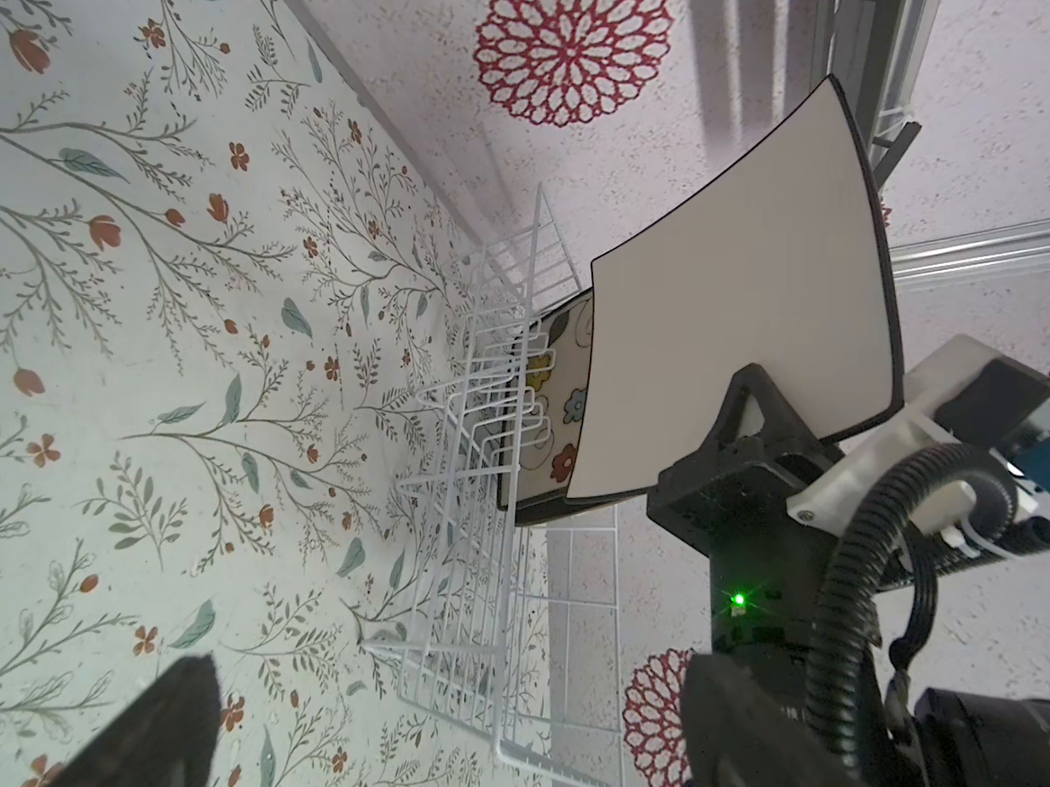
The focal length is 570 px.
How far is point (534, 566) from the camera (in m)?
0.730
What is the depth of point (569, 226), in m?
0.746
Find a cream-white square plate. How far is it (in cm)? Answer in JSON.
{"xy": [735, 331], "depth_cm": 35.3}
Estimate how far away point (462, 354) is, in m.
0.609
